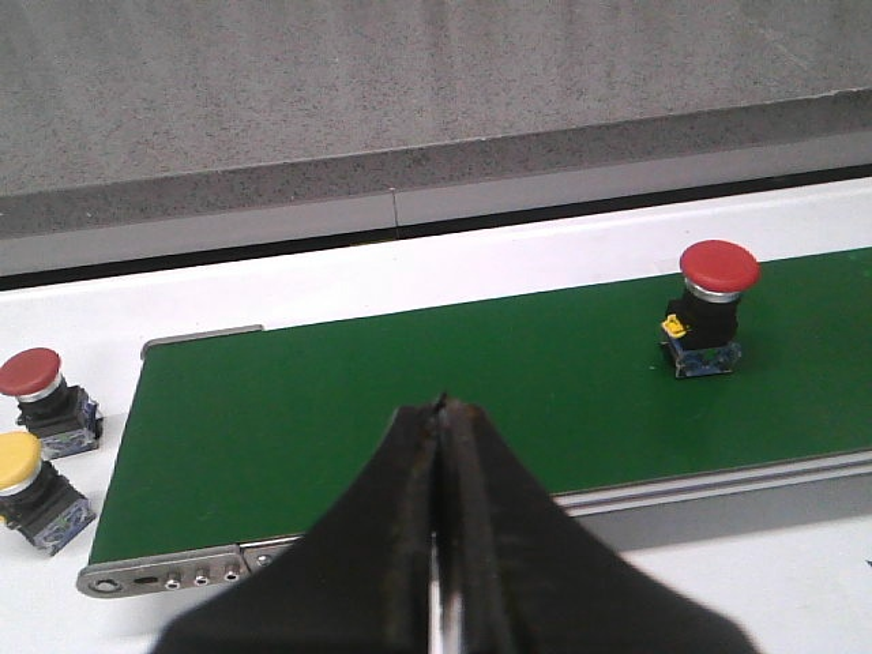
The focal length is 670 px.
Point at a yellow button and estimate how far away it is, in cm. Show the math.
Pixel: (19, 446)
Endpoints: (20, 432), (20, 483)
Apparent size = 483 - 432 = 51 px
Actual size ≈ 3.0 cm
Distance = focal length × actual size / apparent size = 670 × 3.0 / 51 = 39.4 cm
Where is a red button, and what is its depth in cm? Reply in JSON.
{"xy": [718, 266], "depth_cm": 35.9}
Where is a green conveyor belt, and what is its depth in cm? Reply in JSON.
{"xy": [252, 428], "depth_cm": 38.3}
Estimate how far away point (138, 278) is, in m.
0.59
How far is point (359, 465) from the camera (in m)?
0.36
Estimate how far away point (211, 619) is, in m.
0.06
